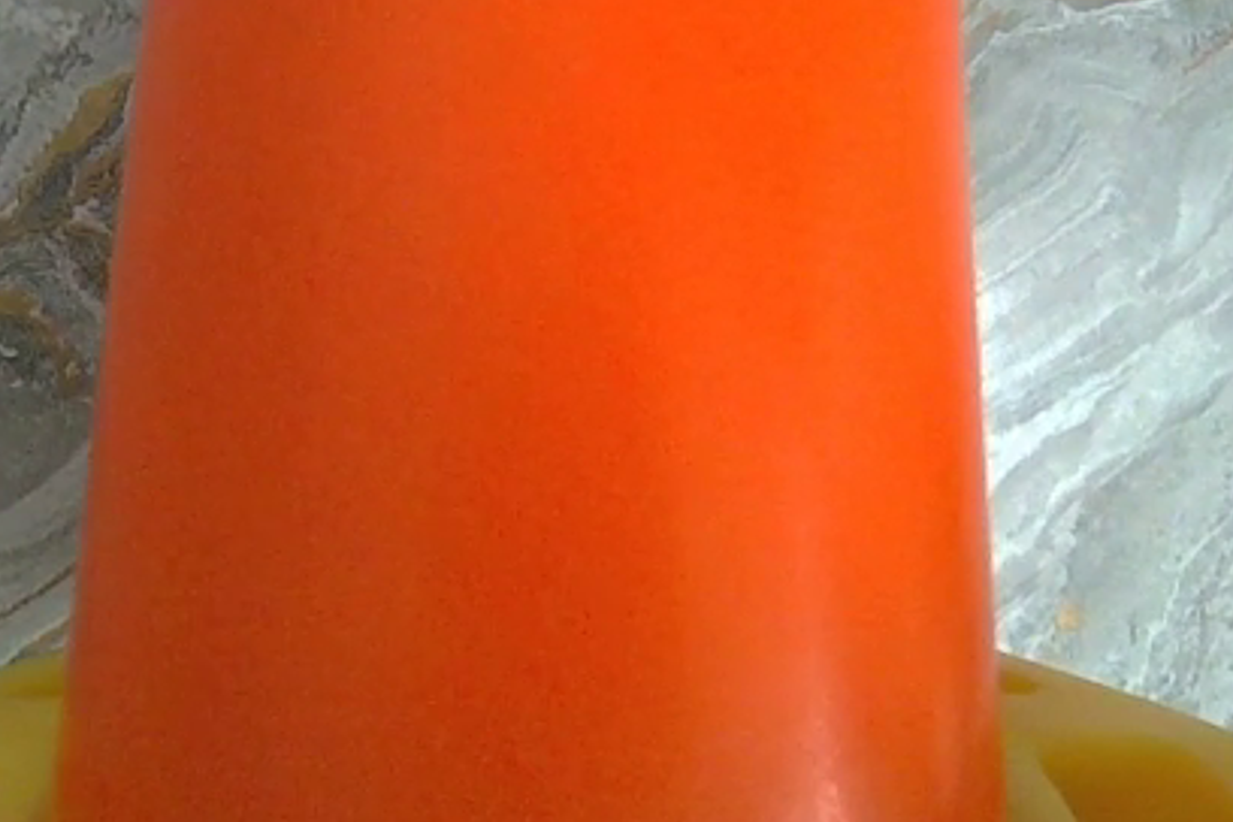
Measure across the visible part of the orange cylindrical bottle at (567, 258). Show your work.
True size ≈ 4.7 cm
Edge pixels: (116, 258), (971, 258)
Apparent size = 971 - 116 = 855 px
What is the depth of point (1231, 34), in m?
0.166
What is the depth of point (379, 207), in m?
0.054
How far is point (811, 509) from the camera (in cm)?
5.3
